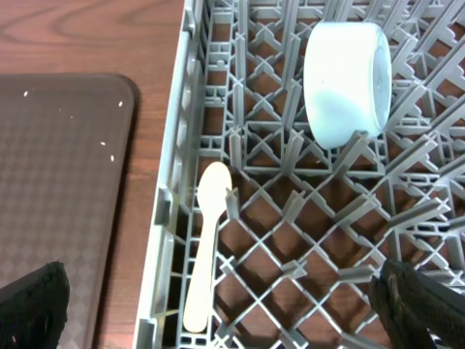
the rack at (169, 194) left/right from fingers (centimeters): left by 4.0
forward reach from the gripper tips to the rack at (169, 194) (centimeters): 15.4
